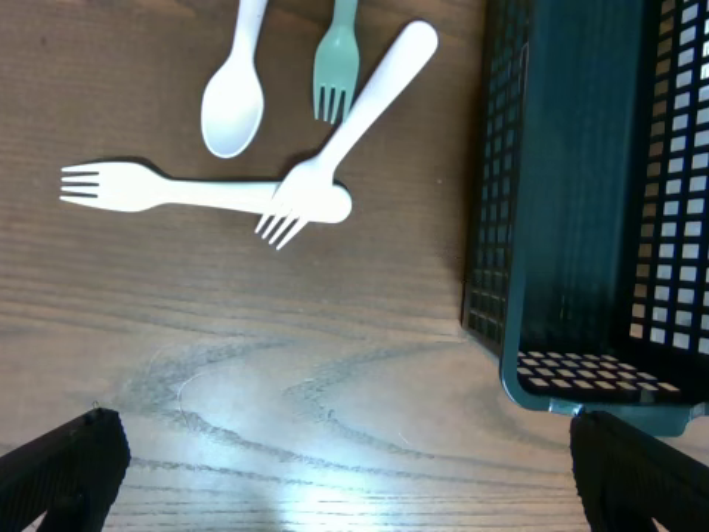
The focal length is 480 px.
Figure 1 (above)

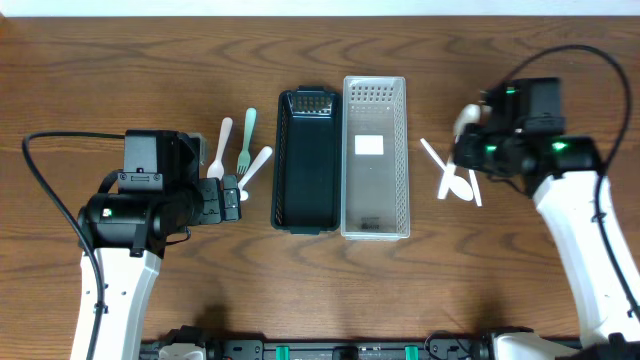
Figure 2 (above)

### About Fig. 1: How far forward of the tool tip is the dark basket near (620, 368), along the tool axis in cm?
14.5 cm

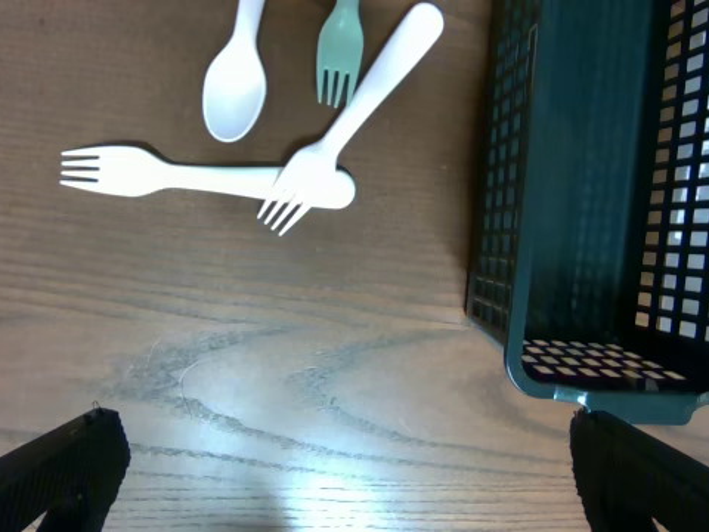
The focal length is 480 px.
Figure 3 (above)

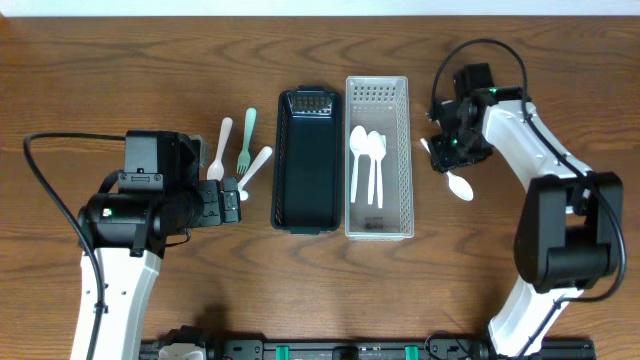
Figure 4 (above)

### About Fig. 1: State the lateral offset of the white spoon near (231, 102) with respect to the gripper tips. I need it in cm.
Left 6.1 cm

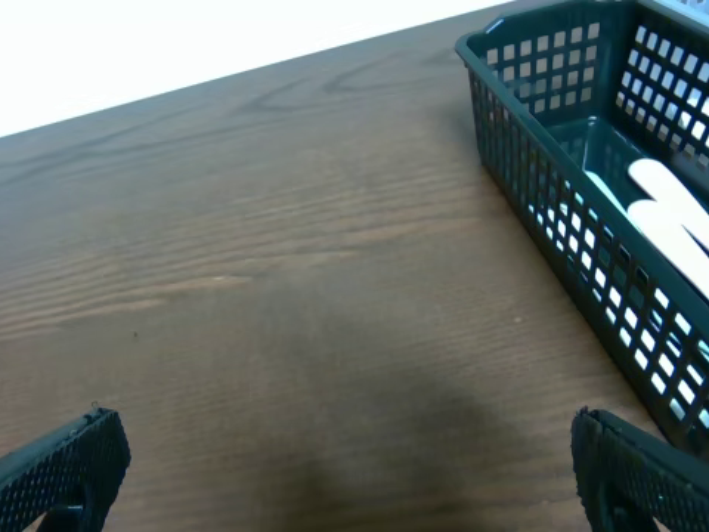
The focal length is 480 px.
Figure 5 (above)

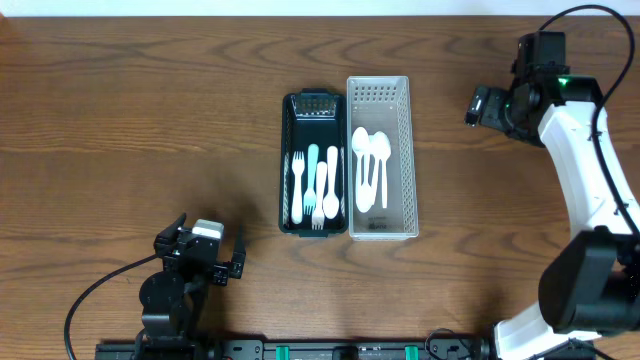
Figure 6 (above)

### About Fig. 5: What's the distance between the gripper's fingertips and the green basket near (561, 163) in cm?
17.6 cm

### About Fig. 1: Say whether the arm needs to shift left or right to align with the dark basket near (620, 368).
Right

